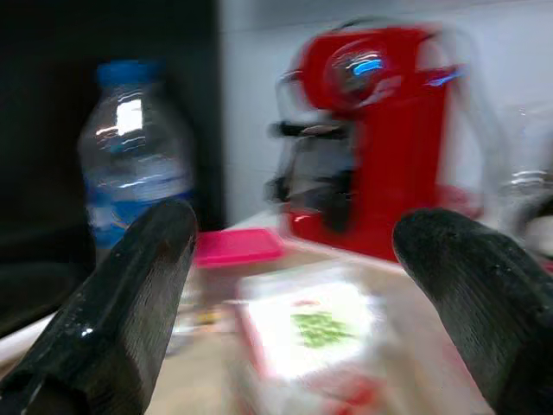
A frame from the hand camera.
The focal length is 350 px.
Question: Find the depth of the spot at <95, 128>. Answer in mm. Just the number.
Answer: 232

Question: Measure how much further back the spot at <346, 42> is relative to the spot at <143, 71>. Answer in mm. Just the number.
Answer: 181

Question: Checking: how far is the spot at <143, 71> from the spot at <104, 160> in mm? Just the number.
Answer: 64

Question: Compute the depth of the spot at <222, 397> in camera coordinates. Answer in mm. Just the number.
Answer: 224

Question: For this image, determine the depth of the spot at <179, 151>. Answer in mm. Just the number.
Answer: 246

